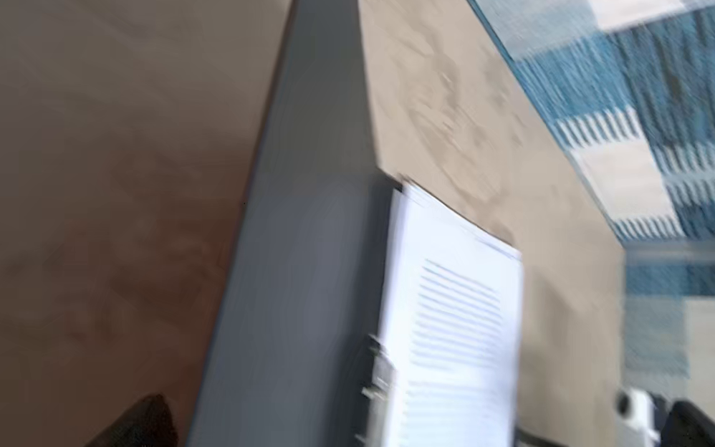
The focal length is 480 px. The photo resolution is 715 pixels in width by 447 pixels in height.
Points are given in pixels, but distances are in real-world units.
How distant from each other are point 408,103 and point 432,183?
0.067m

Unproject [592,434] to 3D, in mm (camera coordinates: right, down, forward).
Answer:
(328, 270, 663)

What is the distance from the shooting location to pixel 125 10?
23.0cm

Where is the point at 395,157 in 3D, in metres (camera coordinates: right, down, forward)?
(0.030, -0.049, 0.369)

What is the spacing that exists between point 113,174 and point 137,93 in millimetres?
36

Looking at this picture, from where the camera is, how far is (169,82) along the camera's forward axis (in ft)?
0.803

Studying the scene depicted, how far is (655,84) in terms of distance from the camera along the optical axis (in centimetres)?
53.5

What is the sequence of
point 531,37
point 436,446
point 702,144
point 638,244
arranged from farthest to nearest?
point 638,244 → point 702,144 → point 531,37 → point 436,446

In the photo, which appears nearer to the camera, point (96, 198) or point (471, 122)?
point (96, 198)

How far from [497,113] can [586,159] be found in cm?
29.7

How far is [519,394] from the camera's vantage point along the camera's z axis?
0.503 m

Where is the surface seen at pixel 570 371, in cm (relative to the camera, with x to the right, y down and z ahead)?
(28.1, 17.9, 62.0)

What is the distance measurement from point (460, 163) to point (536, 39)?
8.12 inches

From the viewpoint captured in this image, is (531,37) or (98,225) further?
(531,37)

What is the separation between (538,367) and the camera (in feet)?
1.780

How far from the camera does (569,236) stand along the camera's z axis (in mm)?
653

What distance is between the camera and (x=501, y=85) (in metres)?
0.517

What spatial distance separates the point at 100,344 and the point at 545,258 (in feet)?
1.605

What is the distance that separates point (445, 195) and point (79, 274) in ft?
0.909

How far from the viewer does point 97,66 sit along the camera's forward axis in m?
0.222

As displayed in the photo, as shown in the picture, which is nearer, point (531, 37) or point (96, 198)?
point (96, 198)

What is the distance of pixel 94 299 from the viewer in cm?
22.2

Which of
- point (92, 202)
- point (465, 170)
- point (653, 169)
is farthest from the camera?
point (653, 169)
